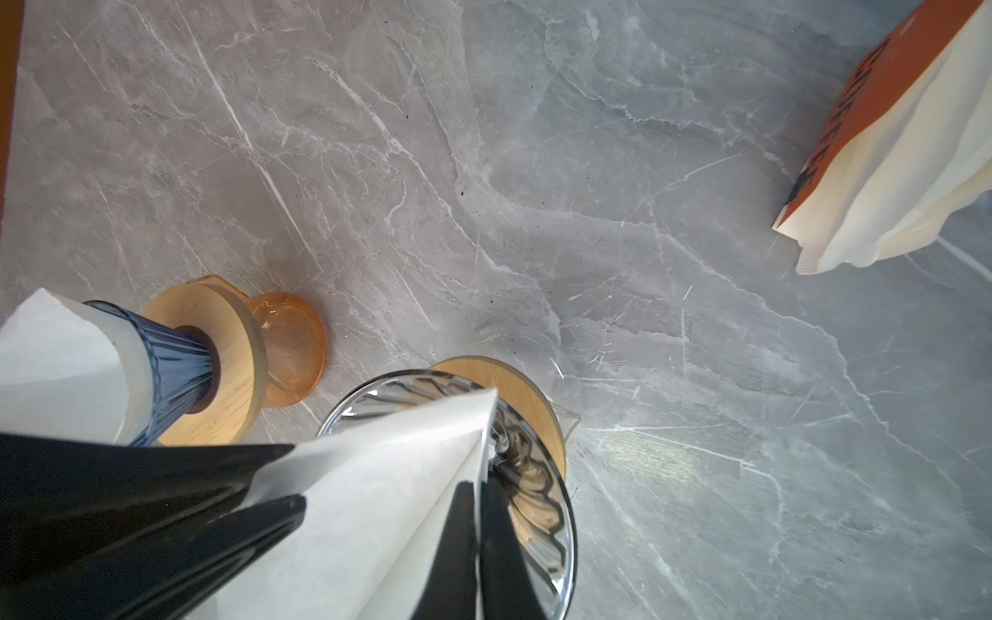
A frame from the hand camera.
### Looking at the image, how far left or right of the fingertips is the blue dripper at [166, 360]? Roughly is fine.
Taken left-right from the claw, the blue dripper at [166, 360] is located 19 centimeters left.

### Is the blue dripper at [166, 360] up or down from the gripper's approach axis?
In the gripper frame, the vertical direction toward the blue dripper at [166, 360] is down.

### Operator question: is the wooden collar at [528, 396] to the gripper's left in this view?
No

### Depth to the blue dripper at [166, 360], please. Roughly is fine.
The blue dripper at [166, 360] appears at a camera distance of 21 centimeters.

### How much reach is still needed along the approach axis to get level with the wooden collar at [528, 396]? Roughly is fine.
Only counting the approach direction, the wooden collar at [528, 396] is forward of the fingertip plane by 8 centimeters.

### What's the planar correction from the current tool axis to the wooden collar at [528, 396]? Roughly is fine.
In the tool frame, pointing the fingers straight at the wooden collar at [528, 396] calls for a shift of 2 centimeters right and 3 centimeters down.

